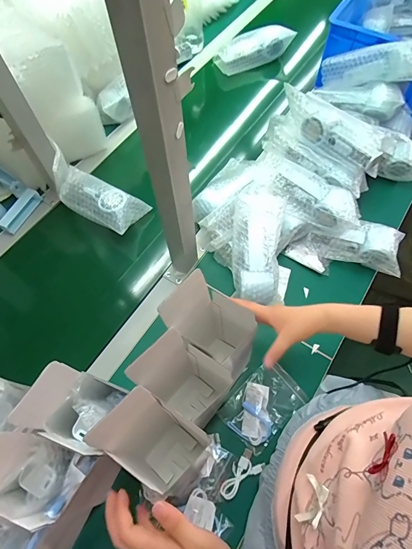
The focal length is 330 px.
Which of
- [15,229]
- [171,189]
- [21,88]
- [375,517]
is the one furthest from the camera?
[15,229]

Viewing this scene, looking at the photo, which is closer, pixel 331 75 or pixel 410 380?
pixel 410 380

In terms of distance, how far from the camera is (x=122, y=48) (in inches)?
11.58

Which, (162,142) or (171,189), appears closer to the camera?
(162,142)

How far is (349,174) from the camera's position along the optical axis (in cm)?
60.5

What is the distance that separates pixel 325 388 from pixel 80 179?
59.9 centimetres

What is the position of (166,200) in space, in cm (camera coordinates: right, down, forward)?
(-5.7, -10.5, 47.3)

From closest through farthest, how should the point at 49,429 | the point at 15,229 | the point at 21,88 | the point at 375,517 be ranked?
the point at 375,517
the point at 49,429
the point at 21,88
the point at 15,229

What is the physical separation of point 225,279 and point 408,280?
2.783 ft

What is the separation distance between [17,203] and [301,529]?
2.397 ft

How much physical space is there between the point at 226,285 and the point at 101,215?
280mm

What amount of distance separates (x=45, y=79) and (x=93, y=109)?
114 millimetres

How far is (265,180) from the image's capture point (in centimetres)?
63.5

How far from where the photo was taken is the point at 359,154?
0.588 metres

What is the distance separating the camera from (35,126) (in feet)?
1.949

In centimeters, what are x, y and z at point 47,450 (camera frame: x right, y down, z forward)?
(-17.2, 19.1, 36.2)

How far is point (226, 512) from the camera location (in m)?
0.472

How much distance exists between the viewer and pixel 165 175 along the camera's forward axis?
420 millimetres

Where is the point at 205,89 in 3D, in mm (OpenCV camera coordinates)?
(-2, -592, 1070)

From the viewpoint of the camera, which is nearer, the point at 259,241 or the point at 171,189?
the point at 171,189

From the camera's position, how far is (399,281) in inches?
47.30

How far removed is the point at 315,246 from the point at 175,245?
0.894 ft

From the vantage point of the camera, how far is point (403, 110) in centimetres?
74.3
